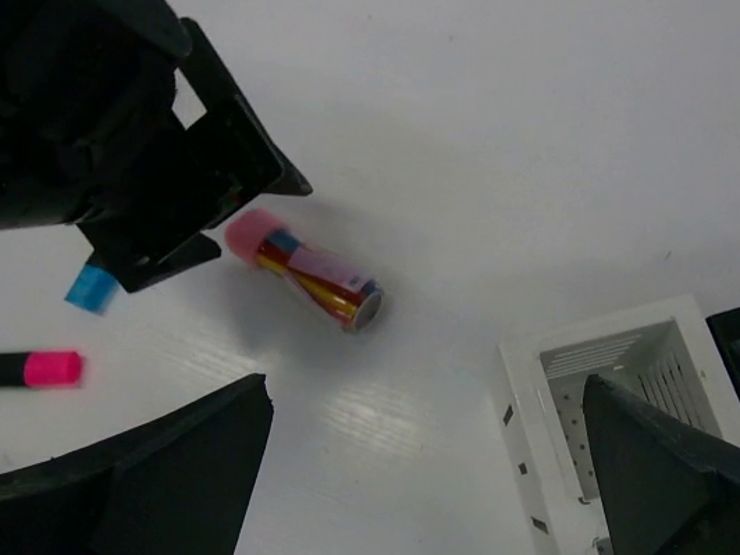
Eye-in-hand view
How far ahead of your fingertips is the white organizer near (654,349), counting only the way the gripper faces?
10.6 centimetres.
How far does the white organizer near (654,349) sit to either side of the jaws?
12.3 centimetres to the right.
